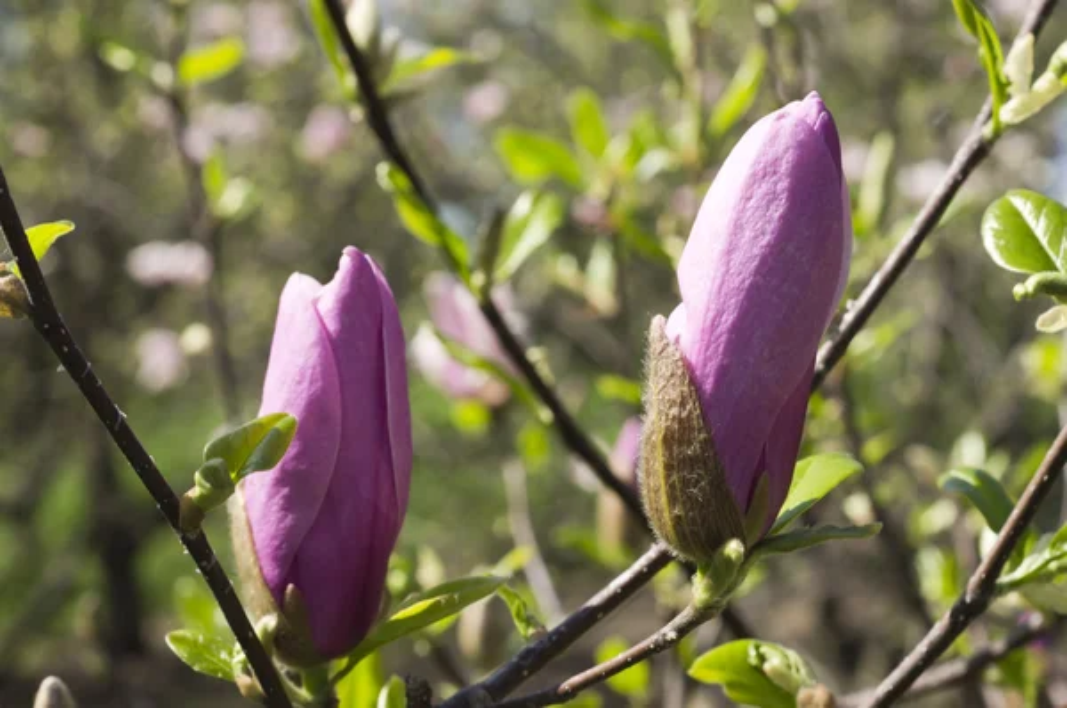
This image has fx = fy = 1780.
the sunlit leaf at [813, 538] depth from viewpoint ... 29.5 centimeters
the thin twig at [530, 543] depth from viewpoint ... 60.8 centimeters
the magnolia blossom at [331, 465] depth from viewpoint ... 30.9 centimeters
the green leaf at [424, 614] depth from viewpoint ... 31.8 centimeters
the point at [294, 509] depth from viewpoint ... 31.2 centimeters
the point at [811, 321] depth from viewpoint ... 28.7 centimeters
